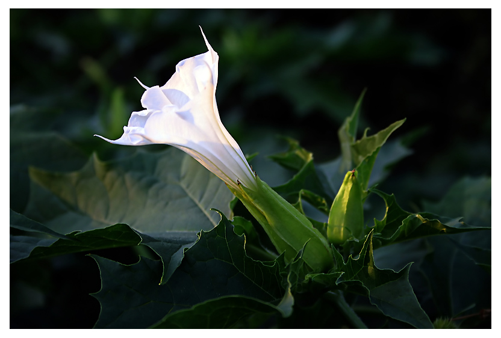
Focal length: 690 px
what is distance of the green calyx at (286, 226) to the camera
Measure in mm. That's 212 mm.
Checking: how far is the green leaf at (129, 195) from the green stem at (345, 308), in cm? The distance is about 9.1 cm.
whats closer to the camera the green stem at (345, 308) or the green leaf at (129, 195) Pretty sure it's the green stem.
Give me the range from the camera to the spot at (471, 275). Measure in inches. I'd say 10.5 in.
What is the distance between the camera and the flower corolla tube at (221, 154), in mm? The flower corolla tube at (221, 154) sits about 204 mm away.
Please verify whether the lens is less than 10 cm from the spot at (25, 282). nope
